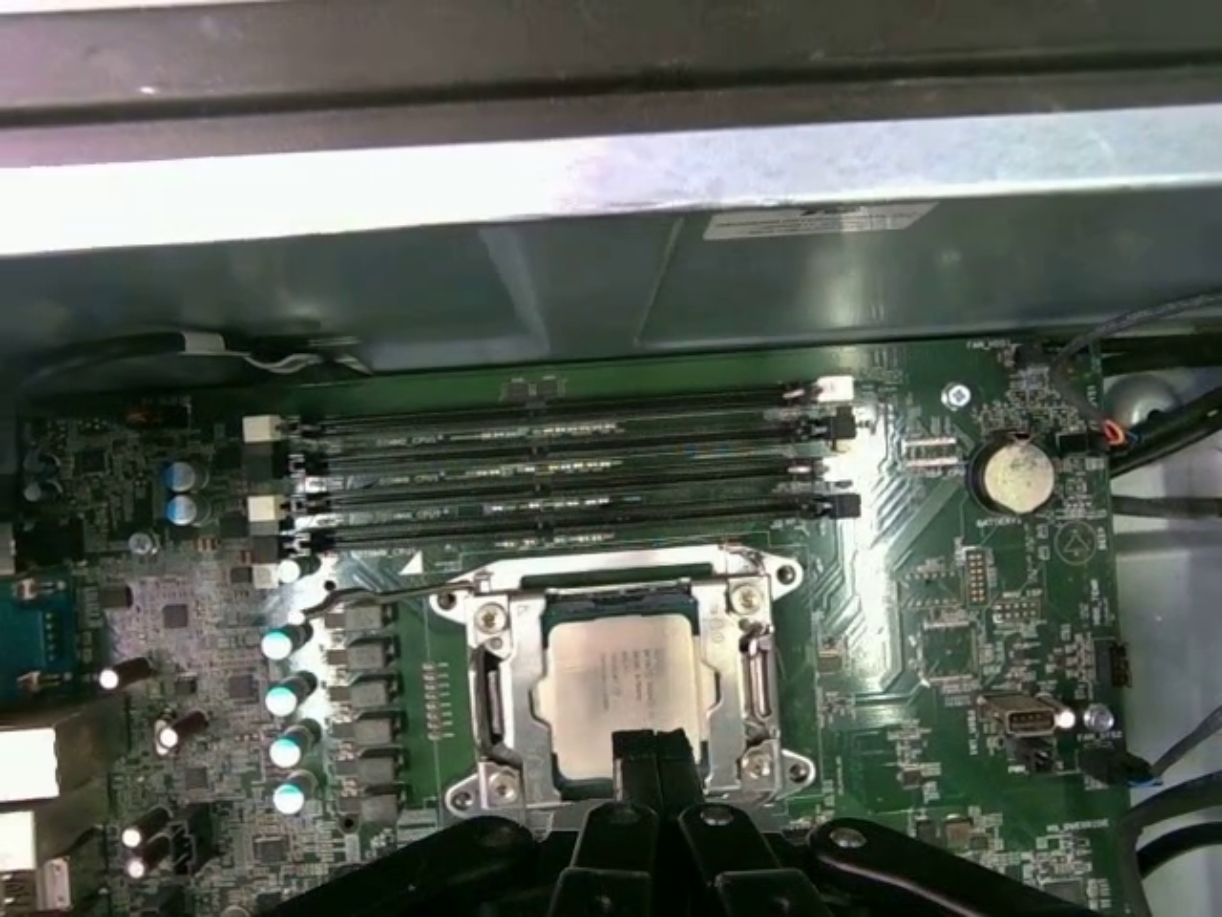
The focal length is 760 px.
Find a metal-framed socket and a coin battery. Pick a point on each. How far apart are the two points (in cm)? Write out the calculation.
Metal-framed socket: pixel (501, 660), depth: about 20.7 cm
Coin battery: pixel (1007, 474), depth: about 20.8 cm
Offset in the image plane: about 14.8 cm
Depth offset = 20.8 - 20.7 = 0.1 cm
Total distance = sqrt(offset in the image plane^2 + depth offset^2) = sqrt(14.8^2 + 0.1^2) = 14.8 cm
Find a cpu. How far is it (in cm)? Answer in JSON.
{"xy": [623, 660], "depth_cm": 20.2}
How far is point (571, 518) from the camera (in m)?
0.209
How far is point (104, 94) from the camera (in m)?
0.059
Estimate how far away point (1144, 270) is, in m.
0.153
